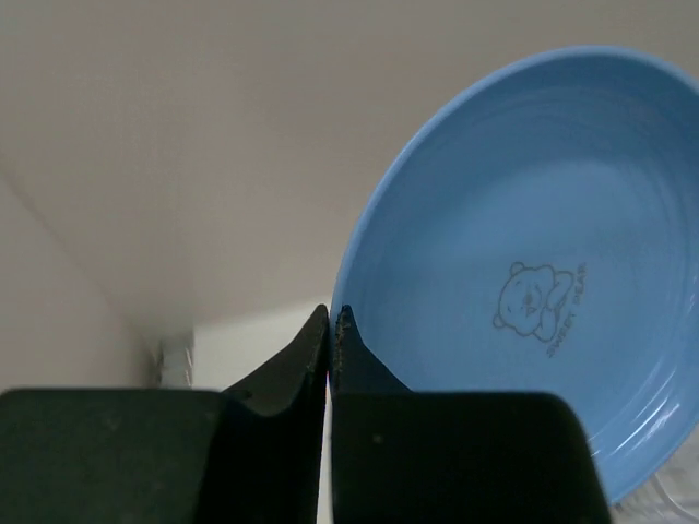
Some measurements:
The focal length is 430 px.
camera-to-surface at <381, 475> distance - 1.2 inches.
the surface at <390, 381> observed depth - 3.3 inches.
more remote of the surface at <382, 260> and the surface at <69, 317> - The surface at <69, 317>.
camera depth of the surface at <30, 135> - 14.0 inches.
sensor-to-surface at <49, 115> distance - 13.7 inches.
